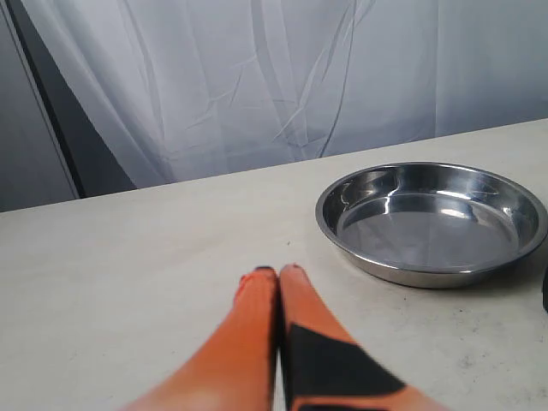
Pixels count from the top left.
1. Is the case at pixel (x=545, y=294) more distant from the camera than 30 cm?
Yes.
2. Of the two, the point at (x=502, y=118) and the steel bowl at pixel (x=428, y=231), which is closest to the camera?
steel bowl at pixel (x=428, y=231)
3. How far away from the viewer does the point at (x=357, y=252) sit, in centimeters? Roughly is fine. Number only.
41
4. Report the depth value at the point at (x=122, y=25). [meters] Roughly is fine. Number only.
0.69
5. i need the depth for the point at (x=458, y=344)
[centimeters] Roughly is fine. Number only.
35
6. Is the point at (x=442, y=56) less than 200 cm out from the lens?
Yes.
